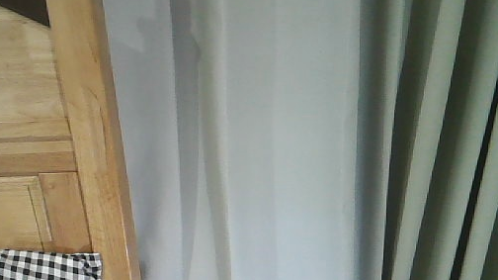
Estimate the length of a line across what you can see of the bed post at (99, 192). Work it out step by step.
Physical size ≈ 7.4 cm
Edges: (83, 195), (128, 188)
Size in the image = √((128 - 83)² + (195 - 188)²) = 46 px
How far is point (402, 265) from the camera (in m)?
1.041
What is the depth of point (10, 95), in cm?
73.2
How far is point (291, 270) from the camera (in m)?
0.935
